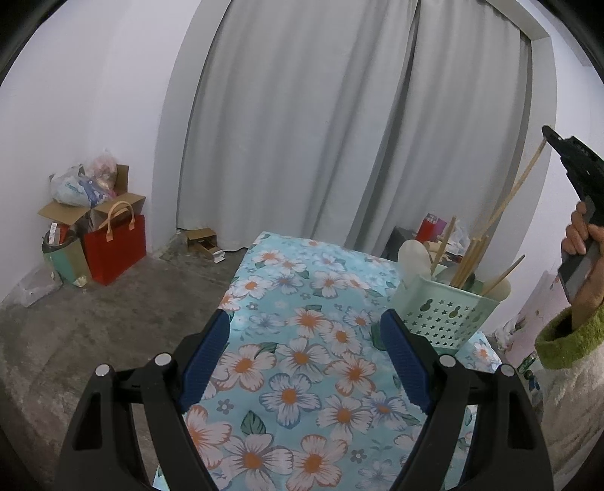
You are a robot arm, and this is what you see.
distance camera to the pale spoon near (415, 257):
28.4 centimeters.
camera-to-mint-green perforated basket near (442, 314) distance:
29.6 centimeters.
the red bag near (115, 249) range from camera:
84.8 centimeters.
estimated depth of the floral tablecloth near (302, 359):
26.7 centimeters.
